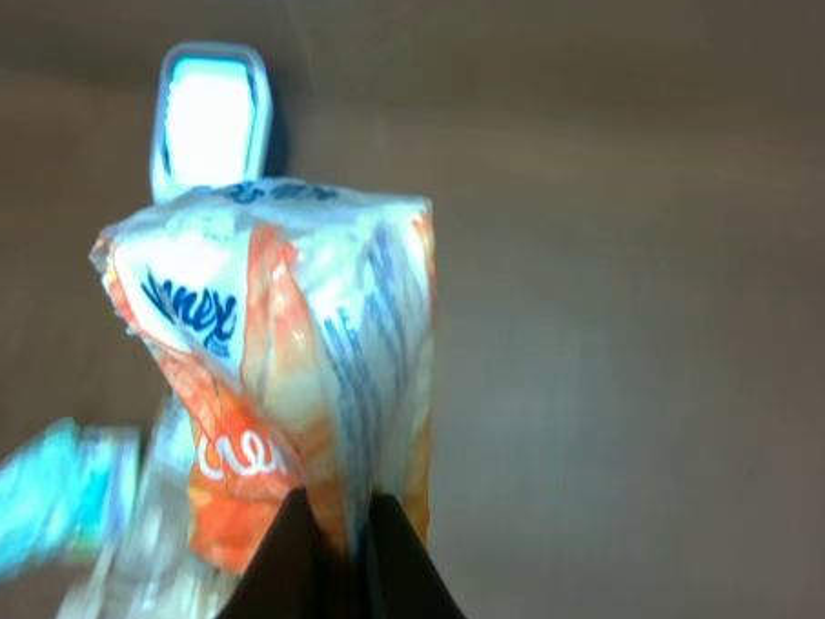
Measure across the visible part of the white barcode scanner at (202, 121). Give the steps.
Actual size ≈ 9.3 cm
Edges: (155, 121), (270, 121)
Apparent size = 270 − 155 = 115 px
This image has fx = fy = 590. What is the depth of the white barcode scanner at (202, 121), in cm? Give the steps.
Depth = focal length × actual size / apparent size = 590 × 9.3 / 115 = 47.7 cm
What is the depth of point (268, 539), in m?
0.075
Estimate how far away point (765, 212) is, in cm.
45.1
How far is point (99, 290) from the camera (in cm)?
50.8
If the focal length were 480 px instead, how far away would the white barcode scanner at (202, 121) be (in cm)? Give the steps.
Depth = focal length × actual size / apparent size = 480 × 9.3 / 115 = 38.8 cm
